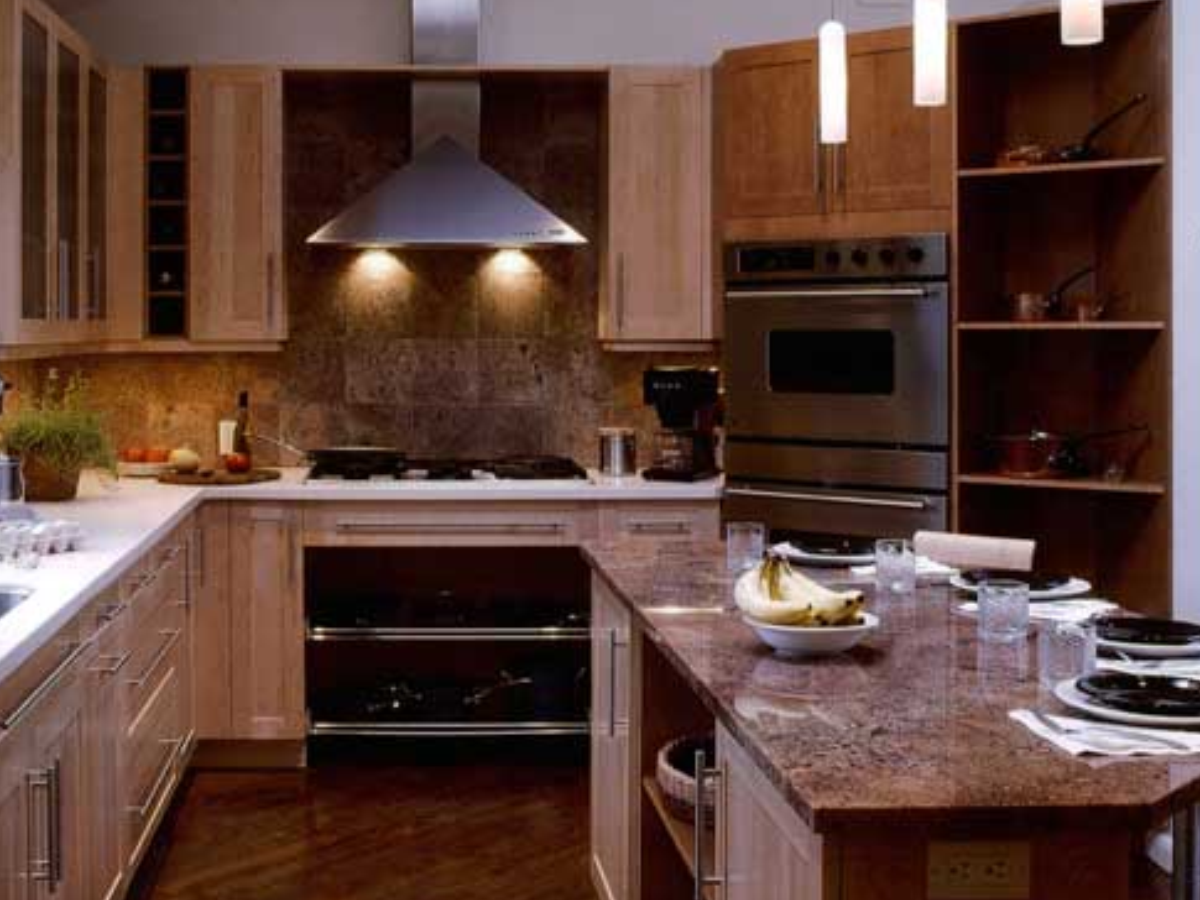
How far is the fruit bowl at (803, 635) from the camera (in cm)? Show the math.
Endpoints: (747, 627), (878, 624)
True size ≈ 21.4 cm
Size in the image = √((878 − 747)² + (627 − 624)²) = 131 px
Focal length ≈ 1380 px
Depth = focal length × true size ÷ size in the image = 1380 × 21.4 ÷ 131 = 225.4 cm
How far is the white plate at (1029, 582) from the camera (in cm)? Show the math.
Endpoints: (953, 585), (1093, 588)
True size ≈ 28.6 cm
Size in the image = √((1093 − 953)² + (588 − 585)²) = 140 px
Depth = focal length × true size ÷ size in the image = 1380 × 28.6 ÷ 140 = 281.9 cm
